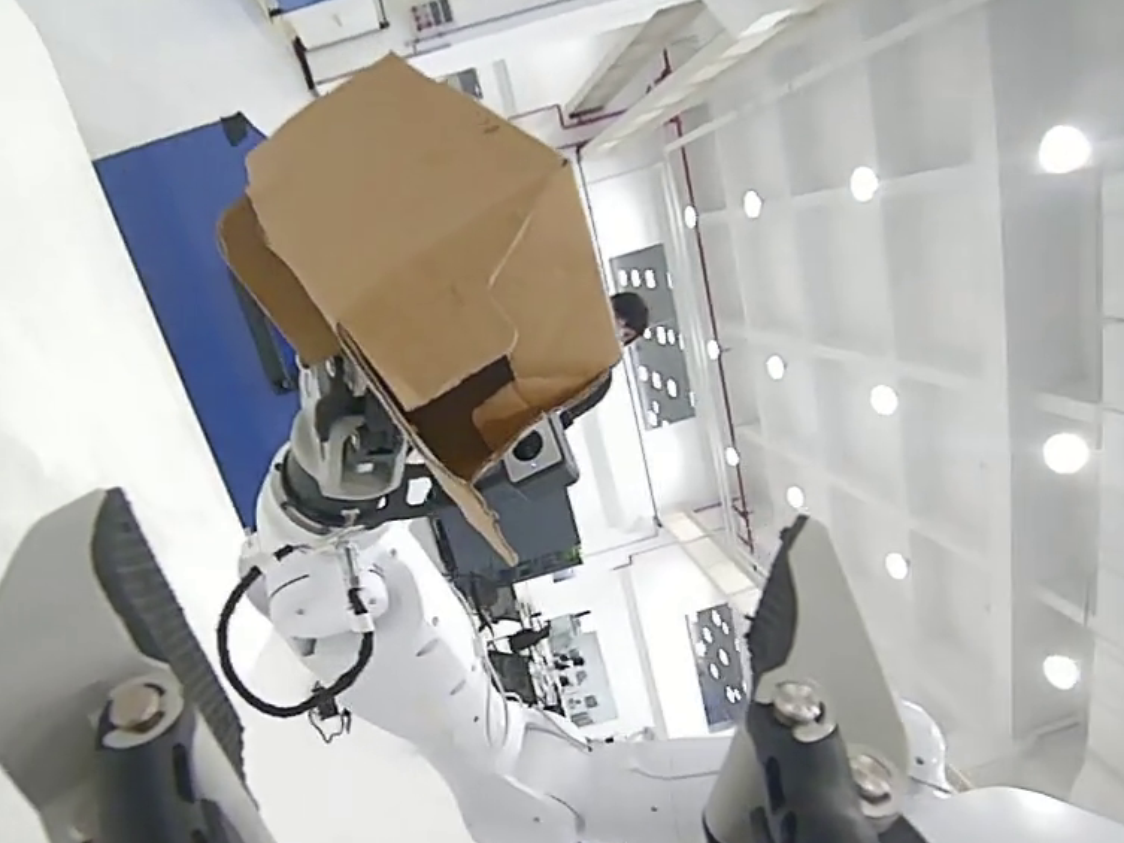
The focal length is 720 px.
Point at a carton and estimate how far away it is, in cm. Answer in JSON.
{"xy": [400, 230], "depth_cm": 20.8}
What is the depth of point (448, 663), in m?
0.485
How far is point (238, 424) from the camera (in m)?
0.764
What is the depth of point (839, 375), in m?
5.598
